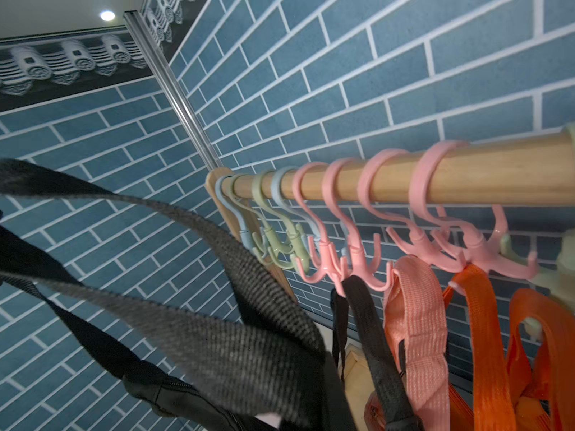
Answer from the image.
Q1. Let me check the distance from the hooks seen at x=354, y=261 to the point at x=210, y=278. Use millimetres. Tell me briefly.
A1. Approximately 644 mm.

Q2. Compute the depth of the hooks seen at x=354, y=261 in camera coordinates. Use millimetres. Answer in a sentence.
A2. That's 215 mm.

Q3. Checking: how far is the point at x=68, y=67 from the point at x=332, y=34, in millimetres? Answer in a sentence.
A3. My estimate is 588 mm.

Q4. Depth to the point at x=430, y=276, please. Use millimetres. Answer in a sentence.
A4. It's about 192 mm away.

